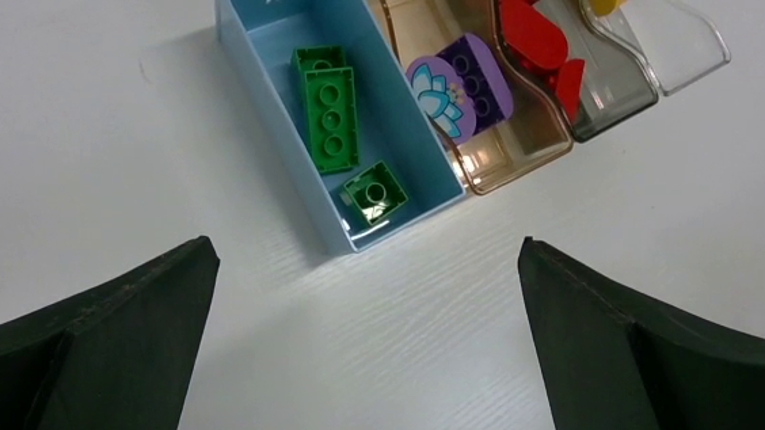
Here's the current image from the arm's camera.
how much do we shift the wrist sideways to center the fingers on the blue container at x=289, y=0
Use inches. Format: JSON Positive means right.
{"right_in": -2.2}

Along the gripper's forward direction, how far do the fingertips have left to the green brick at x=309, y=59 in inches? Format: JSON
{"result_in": 8.0}

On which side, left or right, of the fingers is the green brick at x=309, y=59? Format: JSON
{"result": "left"}

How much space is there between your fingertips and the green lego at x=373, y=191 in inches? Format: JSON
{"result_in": 7.7}

